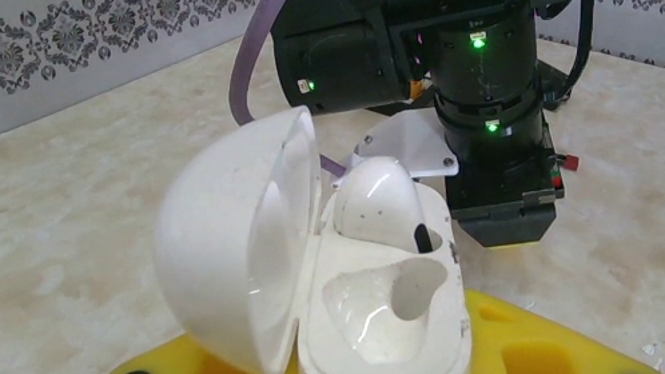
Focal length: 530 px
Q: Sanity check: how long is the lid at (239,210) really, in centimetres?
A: 3.2 centimetres.
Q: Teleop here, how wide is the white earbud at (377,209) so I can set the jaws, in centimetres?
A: 1.3 centimetres.
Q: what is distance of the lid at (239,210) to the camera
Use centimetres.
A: 5.8 centimetres.
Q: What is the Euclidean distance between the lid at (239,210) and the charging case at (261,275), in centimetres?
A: 0.8 centimetres.
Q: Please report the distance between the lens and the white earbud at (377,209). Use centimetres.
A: 7.7 centimetres.
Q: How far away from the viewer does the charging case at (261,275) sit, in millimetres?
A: 57 millimetres.
